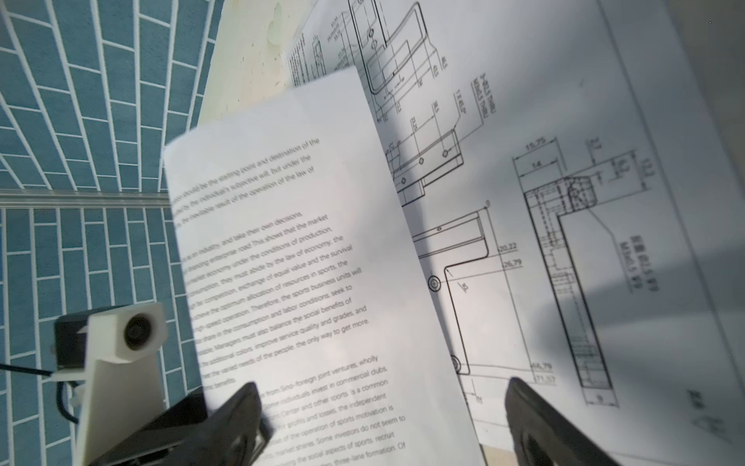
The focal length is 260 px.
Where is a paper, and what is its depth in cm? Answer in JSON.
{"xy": [314, 317], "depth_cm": 13.5}
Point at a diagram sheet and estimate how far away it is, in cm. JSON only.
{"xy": [565, 177], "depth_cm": 9.6}
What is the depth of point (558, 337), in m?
0.10
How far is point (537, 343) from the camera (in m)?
0.11
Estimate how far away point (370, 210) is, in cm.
13.8
